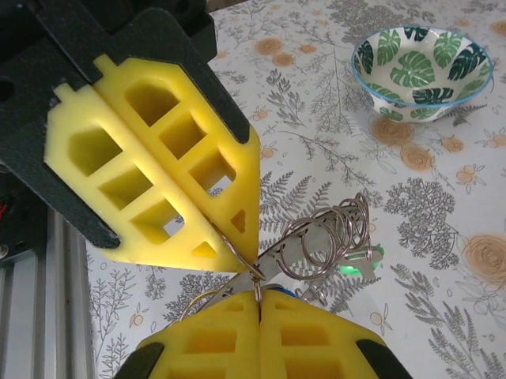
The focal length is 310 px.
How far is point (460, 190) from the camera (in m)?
0.269
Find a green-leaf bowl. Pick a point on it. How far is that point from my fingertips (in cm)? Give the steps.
Where the fingertips would meet: pixel (259, 306), depth ≈ 9.3 cm
Green-leaf bowl: pixel (415, 71), depth ≈ 33.5 cm
Forward = object depth − fingertip depth = 33.5 − 9.3 = 24.2 cm
Right of the fingertips ≈ 17.5 cm
Down from the fingertips ≈ -16.5 cm
Straight-line distance = √(forward² + right² + down²) = √(24.2² + 17.5² + (-16.5)²) = 34.1 cm
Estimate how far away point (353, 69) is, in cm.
29.4
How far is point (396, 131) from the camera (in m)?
0.315
